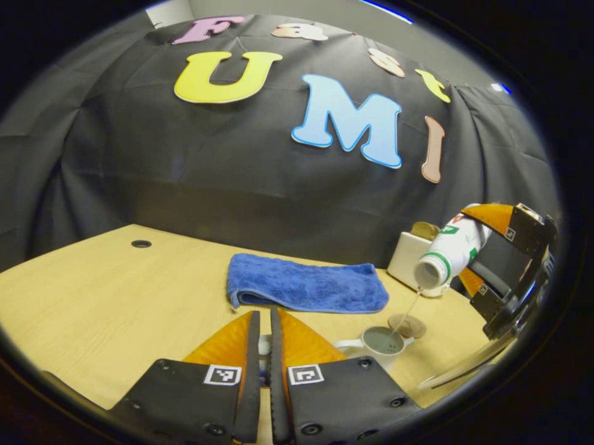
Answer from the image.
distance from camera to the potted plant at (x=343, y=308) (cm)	not in view
